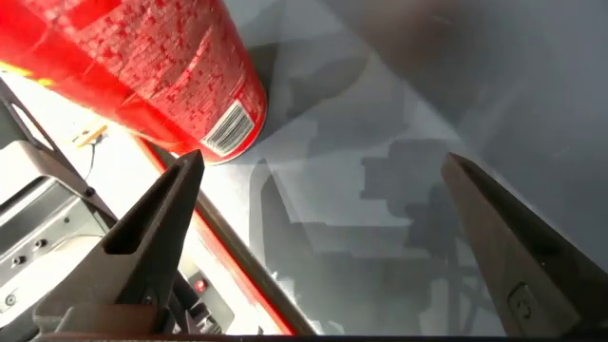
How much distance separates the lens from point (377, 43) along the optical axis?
208mm

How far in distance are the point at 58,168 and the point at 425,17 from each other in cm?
40.7

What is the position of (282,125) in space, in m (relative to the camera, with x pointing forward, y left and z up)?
(0.196, 0.013, 0.028)

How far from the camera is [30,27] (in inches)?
2.72

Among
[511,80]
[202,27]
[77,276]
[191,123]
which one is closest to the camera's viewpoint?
[77,276]

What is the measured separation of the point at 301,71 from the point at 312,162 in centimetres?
6.2

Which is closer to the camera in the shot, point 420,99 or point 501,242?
point 501,242

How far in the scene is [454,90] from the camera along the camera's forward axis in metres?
0.200

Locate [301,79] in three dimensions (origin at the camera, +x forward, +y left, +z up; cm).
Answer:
(20.3, 0.1, 6.0)

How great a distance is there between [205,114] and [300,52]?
9.8 centimetres

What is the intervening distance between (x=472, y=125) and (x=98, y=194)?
0.404 m

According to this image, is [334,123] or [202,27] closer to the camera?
[202,27]

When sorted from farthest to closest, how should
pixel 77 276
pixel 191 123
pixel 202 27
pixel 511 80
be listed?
pixel 511 80 > pixel 191 123 > pixel 202 27 > pixel 77 276

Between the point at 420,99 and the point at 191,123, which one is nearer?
the point at 191,123

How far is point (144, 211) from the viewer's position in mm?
90

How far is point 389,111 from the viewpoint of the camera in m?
0.197

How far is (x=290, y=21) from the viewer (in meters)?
0.213

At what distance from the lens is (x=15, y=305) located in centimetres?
30.6

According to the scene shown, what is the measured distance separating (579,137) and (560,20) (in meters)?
0.084

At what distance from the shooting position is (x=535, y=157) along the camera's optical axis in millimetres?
190

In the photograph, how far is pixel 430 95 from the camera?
0.199 m

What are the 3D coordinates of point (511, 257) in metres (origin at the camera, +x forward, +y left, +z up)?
(0.082, -0.056, -0.023)

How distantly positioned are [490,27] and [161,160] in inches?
9.44
